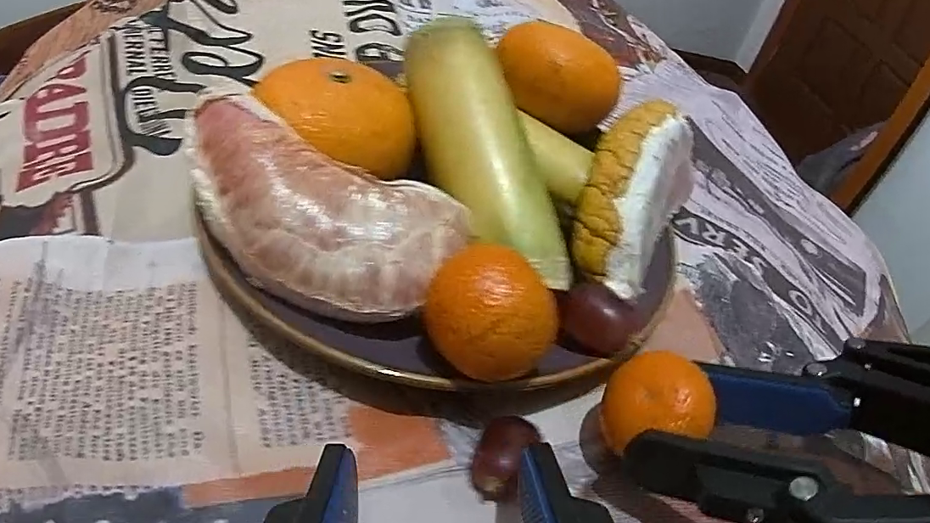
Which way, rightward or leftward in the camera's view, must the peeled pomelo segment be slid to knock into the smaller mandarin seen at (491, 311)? Rightward.
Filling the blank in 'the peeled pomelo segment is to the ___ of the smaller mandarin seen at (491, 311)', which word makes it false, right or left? Right.
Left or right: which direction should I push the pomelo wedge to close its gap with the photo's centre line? Left.
